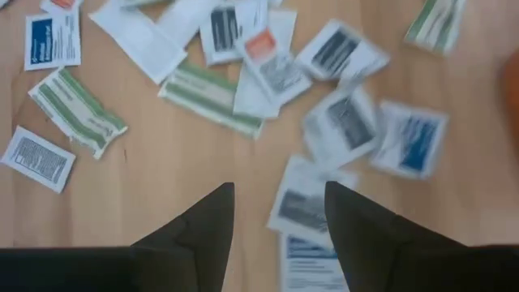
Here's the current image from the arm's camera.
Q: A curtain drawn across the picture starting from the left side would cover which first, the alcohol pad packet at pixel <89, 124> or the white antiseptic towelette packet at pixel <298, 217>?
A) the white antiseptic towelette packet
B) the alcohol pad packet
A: B) the alcohol pad packet
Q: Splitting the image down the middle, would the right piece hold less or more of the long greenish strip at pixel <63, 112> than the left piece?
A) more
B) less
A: B) less
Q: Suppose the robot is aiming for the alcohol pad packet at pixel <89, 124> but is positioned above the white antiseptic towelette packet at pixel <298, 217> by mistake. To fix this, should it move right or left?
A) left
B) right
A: A) left
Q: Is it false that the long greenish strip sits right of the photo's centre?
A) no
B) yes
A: B) yes
